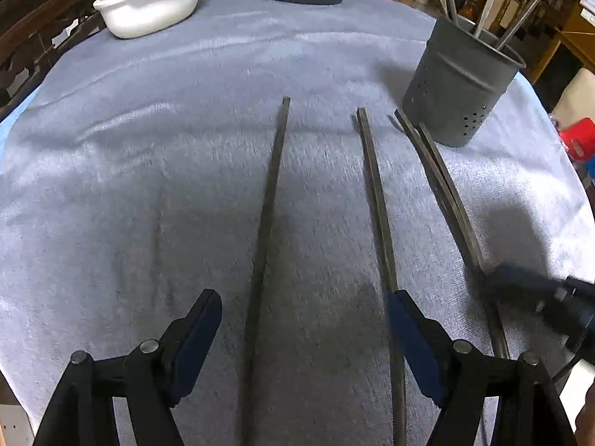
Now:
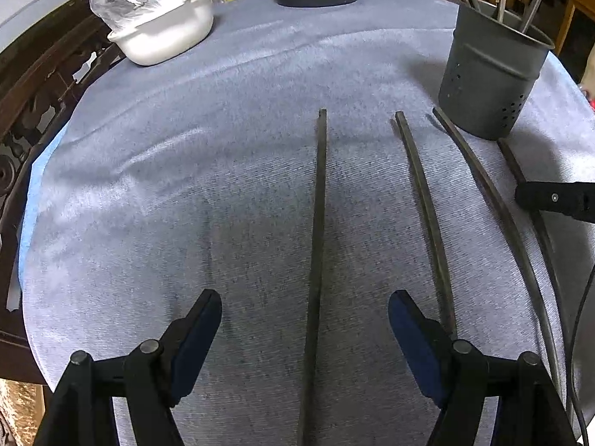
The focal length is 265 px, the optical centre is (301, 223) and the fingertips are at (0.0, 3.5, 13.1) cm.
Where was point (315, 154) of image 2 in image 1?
[273, 138]
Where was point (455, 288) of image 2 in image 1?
[399, 279]
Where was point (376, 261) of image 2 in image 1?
[322, 246]
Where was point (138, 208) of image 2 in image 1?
[95, 176]
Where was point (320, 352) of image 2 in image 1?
[261, 331]
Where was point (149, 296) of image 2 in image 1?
[97, 265]
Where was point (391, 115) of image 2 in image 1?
[353, 111]
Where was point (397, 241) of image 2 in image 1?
[345, 229]
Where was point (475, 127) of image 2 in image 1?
[435, 132]
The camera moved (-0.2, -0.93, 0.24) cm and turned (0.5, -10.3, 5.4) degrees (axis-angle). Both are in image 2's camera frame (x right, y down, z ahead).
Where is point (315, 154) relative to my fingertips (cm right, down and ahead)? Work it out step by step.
In image 1: (273, 138)
Lens distortion: too large to triangulate
Estimated depth ≈ 17.6 cm
Right of the camera = (x - centre x) * depth / focal length = (315 - 301) * 17.6 / 265 = 0.9 cm
Down from the camera = (y - centre y) * depth / focal length = (154 - 223) * 17.6 / 265 = -4.6 cm
Offset = (right, down, depth) - fingertips = (0.9, -4.6, 17.6) - (0.0, 3.5, 13.1) = (0.9, -8.1, 4.5) cm
Is that point where the fingertips would close? no
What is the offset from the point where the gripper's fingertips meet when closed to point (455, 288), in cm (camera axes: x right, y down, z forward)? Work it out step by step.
In image 1: (399, 279)
Lens distortion: too large to triangulate
Estimated depth ≈ 12.6 cm
Right of the camera ≈ 8.5 cm
Down from the camera ≈ 3.6 cm
Offset = (right, down, depth) - fingertips = (8.5, 3.6, 12.6) - (0.0, 3.5, 13.1) = (8.5, 0.1, -0.5) cm
Is that point where the fingertips would close? no
